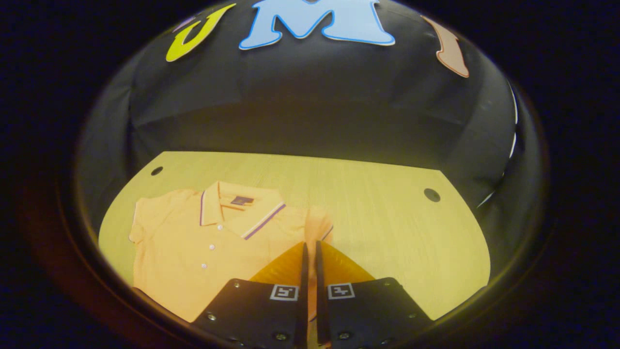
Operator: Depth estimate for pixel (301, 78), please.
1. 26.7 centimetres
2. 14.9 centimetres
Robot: 1
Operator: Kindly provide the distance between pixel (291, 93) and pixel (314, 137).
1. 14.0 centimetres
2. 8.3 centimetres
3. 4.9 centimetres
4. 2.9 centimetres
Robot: 1
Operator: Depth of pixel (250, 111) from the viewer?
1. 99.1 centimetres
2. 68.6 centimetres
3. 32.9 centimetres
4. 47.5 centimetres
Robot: 3
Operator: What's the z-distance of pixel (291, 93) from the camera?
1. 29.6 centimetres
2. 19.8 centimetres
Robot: 1
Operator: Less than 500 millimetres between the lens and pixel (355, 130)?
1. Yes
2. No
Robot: 1
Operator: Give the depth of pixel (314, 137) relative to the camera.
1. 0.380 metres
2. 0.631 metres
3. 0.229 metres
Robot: 1
